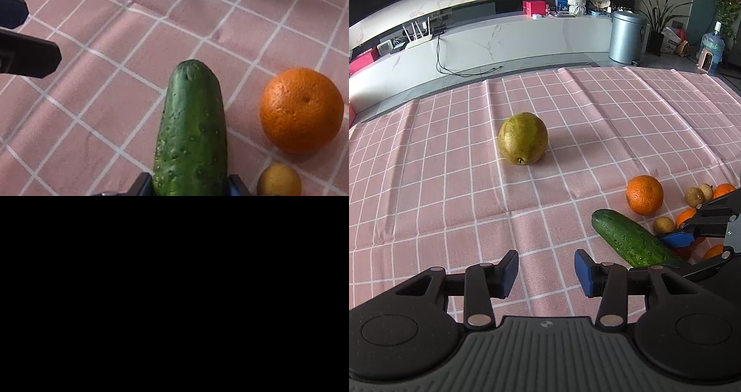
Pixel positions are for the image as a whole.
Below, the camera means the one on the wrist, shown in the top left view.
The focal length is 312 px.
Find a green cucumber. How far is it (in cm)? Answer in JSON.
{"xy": [190, 156], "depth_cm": 12.7}
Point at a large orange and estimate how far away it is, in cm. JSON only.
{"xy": [301, 109], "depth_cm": 14.5}
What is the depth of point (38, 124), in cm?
19.4
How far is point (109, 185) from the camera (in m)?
0.17
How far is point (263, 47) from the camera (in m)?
0.21
